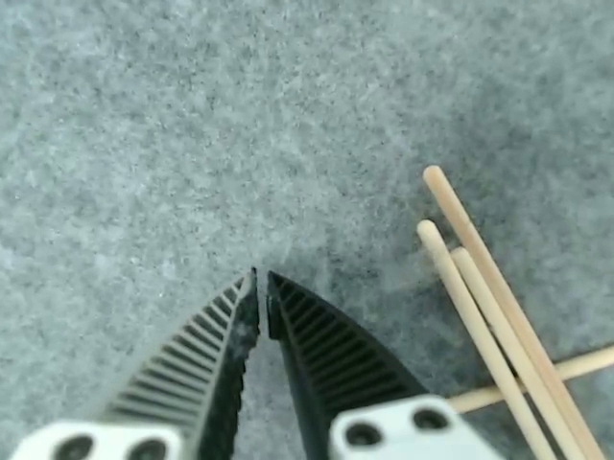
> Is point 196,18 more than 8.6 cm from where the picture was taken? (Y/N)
Y
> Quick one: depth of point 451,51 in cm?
13.4
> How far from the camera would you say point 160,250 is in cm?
13.2
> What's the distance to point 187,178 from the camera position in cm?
13.1
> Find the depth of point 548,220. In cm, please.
14.1
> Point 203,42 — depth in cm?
12.8
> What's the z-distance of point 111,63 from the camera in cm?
12.6
